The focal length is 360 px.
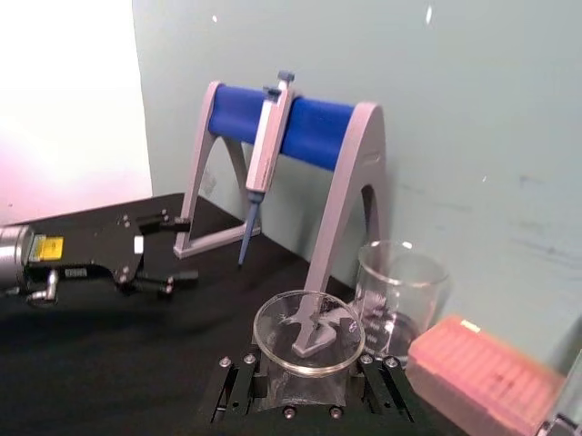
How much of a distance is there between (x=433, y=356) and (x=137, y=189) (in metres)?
0.977

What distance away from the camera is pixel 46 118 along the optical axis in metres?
0.871

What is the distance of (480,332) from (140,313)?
1.310ft

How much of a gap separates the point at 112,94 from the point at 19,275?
773 mm

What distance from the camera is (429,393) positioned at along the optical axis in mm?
356

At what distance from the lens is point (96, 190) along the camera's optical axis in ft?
3.313

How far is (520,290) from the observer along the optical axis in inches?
14.11

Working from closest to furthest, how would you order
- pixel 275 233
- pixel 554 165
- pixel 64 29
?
1. pixel 554 165
2. pixel 275 233
3. pixel 64 29

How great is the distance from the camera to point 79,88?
2.921ft

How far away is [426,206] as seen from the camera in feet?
1.370

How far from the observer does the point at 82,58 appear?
871mm

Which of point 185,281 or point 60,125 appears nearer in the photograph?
point 185,281

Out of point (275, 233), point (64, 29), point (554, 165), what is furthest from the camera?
point (64, 29)

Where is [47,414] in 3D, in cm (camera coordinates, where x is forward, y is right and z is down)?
(32.0, -21.7, 17.7)

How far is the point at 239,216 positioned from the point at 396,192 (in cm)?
38.3

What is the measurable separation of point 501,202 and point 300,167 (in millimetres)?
297

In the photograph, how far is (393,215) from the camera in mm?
455

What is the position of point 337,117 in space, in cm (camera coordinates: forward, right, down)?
(36.8, 5.1, -10.4)

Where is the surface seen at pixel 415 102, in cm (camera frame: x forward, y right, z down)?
(39.7, 14.1, -13.0)

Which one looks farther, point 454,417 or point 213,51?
point 213,51

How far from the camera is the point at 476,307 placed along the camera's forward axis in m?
0.398

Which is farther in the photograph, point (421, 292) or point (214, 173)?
point (214, 173)

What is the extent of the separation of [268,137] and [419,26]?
0.197 metres
